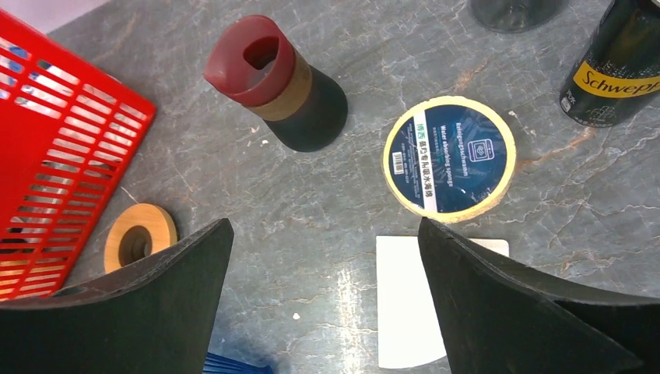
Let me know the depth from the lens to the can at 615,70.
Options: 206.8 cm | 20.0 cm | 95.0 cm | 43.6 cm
20.0 cm
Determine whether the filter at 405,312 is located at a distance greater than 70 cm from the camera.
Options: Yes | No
No
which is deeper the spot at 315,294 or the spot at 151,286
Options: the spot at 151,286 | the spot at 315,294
the spot at 315,294
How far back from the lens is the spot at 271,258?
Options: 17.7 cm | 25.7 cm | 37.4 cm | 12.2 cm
37.4 cm
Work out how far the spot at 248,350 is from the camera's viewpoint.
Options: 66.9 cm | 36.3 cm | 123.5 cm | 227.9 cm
36.3 cm
